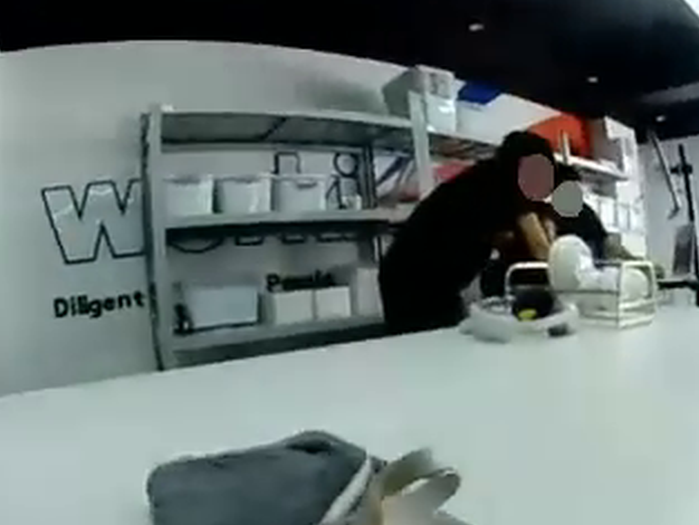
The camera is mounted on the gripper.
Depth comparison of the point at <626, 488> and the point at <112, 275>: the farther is the point at <112, 275>.
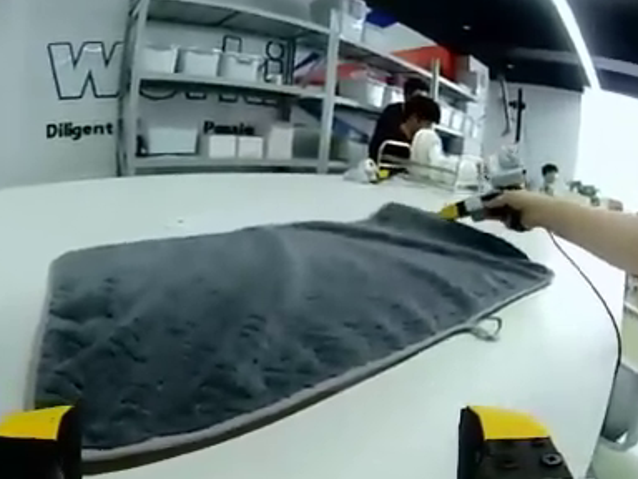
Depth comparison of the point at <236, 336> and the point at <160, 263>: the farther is the point at <160, 263>.
